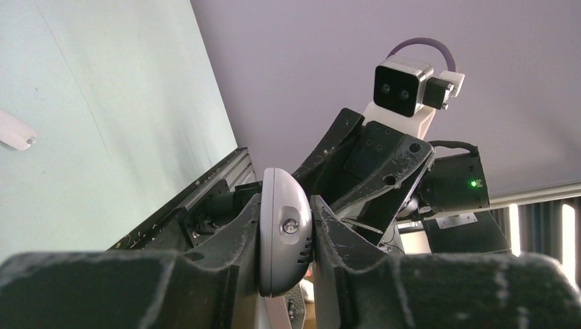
For this image, determine the depth of pixel (14, 231). (Unit: m) 0.263
Compare the depth of pixel (9, 187) and pixel (83, 226). Which is farther? pixel (83, 226)
I'd like to know the distance between pixel (83, 226) and pixel (55, 114). (Unit: m) 0.127
What depth does the camera see pixel (55, 114) at? (Unit: m) 0.322
Pixel (160, 17): less than 0.3 metres from camera? Yes or no? no
